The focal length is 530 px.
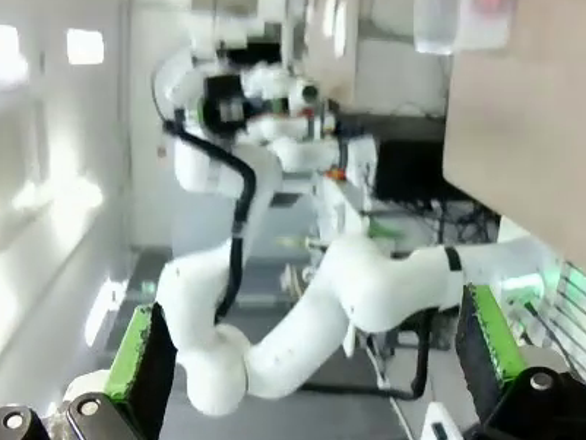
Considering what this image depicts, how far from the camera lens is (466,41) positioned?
3.073 feet

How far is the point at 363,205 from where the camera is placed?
224.5 cm

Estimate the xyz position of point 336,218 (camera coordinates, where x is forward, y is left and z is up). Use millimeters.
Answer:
(2343, -193, 5)

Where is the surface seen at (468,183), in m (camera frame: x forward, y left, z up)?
(0.966, -0.331, 0.066)

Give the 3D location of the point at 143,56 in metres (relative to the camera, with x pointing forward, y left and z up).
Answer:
(5.238, 1.570, 1.696)

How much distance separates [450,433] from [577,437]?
1114mm

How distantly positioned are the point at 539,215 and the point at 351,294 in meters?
0.344

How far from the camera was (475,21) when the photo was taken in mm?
895

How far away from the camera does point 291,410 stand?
4452 mm

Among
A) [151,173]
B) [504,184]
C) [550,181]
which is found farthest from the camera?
[151,173]

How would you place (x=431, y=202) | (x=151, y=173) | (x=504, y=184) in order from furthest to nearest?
1. (x=151, y=173)
2. (x=431, y=202)
3. (x=504, y=184)

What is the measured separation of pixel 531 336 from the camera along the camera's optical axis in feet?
2.959

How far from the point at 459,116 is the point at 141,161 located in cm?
507.5

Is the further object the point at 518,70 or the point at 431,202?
the point at 431,202

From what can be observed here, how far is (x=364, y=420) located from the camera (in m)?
4.334

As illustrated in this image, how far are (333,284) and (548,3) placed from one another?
0.591 meters

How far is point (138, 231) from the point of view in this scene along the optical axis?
5957 millimetres

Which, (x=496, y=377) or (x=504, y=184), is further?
(x=504, y=184)

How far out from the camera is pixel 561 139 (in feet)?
2.175

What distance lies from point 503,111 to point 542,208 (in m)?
0.195

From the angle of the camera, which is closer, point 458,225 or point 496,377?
point 496,377

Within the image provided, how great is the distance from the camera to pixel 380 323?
869 mm

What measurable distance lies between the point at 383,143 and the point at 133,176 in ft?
13.974
